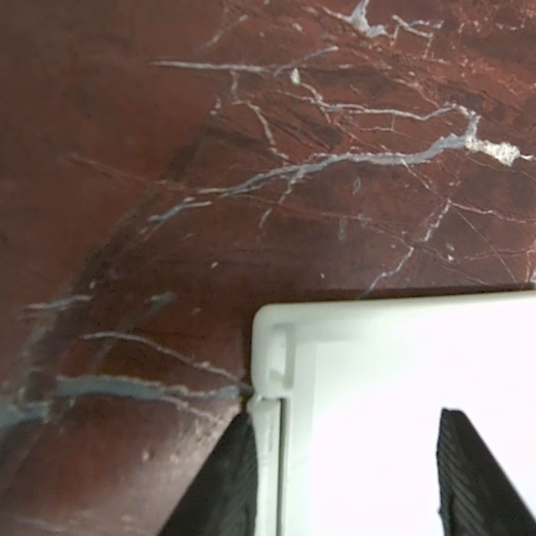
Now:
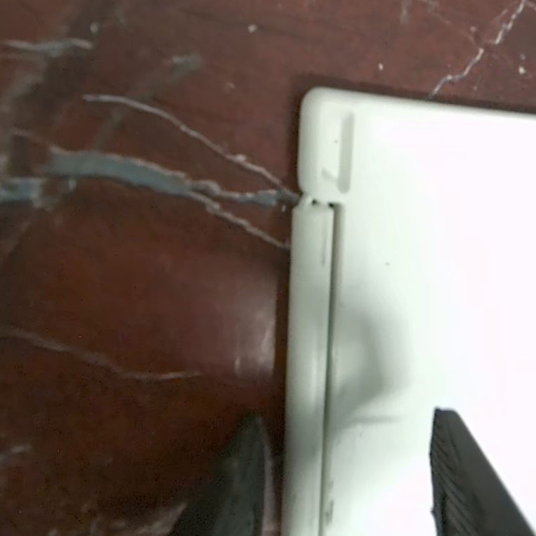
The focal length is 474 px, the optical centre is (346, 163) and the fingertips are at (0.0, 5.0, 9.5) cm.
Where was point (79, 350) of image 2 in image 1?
[74, 529]
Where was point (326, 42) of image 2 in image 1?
[275, 265]
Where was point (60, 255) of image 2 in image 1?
[62, 456]
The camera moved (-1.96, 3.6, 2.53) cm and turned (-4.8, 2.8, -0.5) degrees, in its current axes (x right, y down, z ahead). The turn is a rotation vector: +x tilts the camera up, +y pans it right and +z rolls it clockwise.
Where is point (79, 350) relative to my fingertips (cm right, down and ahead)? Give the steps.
Match in image 1: (74, 529)
Lens distortion: small, but non-square pixels can throw off triangulation
Estimated depth ≈ 8.1 cm
Right of the camera ≈ -4.6 cm
Down from the camera ≈ 3.0 cm
From the fingertips = (right, down, depth) − fingertips = (-4.6, 3.0, 8.1) − (0.0, 5.0, 9.5) = (-4.6, -2.0, -1.4) cm
Would the fingertips close on that exact spot? no
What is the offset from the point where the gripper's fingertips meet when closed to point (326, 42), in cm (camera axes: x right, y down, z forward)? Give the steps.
Match in image 1: (275, 265)
Lens distortion: small
With the camera's turn undone = (275, 265) rotated by (4.8, -2.8, 0.5) degrees = (252, 224)
Disparity in y = 224 − 42 = 182 px
Pixels from centre = 224 − 163 = 61 px
Depth = (focal length × move down − pixels from centre × move ahead) ÷ disparity = (474 × 3.6 − 61 × 2.53) ÷ 182 = (1706.4 − 154.33) ÷ 182 = 1552.07 ÷ 182 = 8.5 cm
Right of the camera ≈ -0.4 cm
Down from the camera ≈ -2.0 cm
From the fingertips = (right, down, depth) − fingertips = (-0.4, -2.0, 8.5) − (0.0, 5.0, 9.5) = (-0.4, -7.0, -1.0) cm
Would the fingertips close on that exact spot? no
